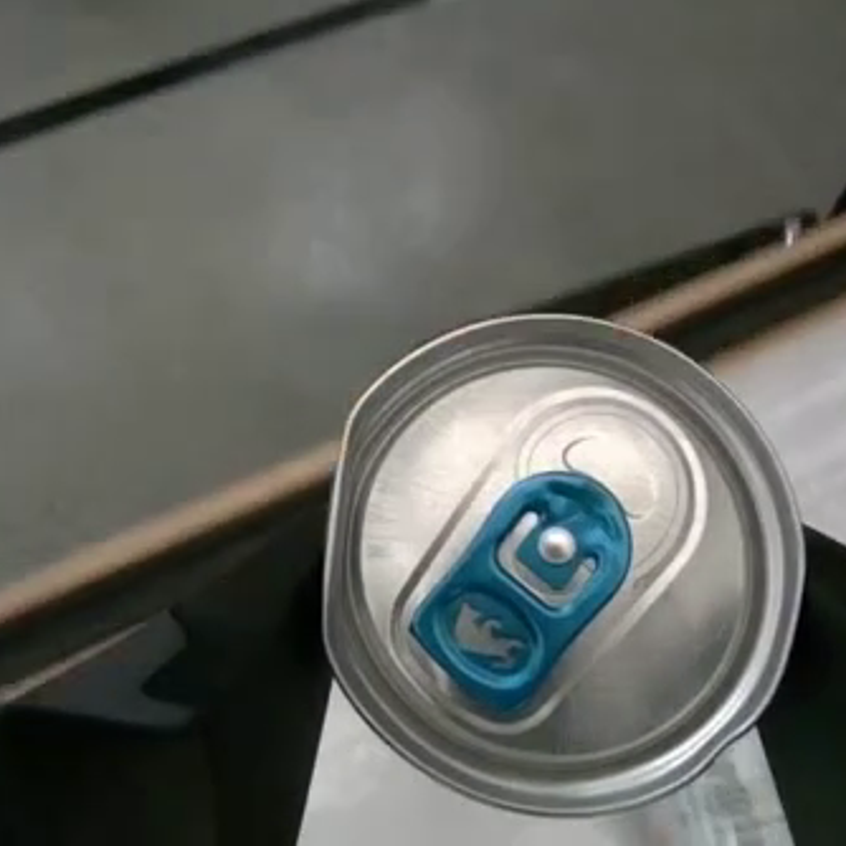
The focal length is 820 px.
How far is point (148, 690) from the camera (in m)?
0.06
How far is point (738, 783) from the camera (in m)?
0.29
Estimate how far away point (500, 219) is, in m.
1.45
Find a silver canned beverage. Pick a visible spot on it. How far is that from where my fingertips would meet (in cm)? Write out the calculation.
Where the fingertips would meet: pixel (514, 541), depth ≈ 11.0 cm
Silver canned beverage: pixel (563, 566), depth ≈ 8.6 cm
Ahead = object depth - fingertip depth = 8.6 - 11.0 = -2.4 cm
Right of the fingertips ≈ 0.3 cm
Down from the fingertips ≈ -0.1 cm
Total distance = √(ahead² + right² + down²) = √((-2.4)² + 0.3² + (-0.1)²) = 2.4 cm
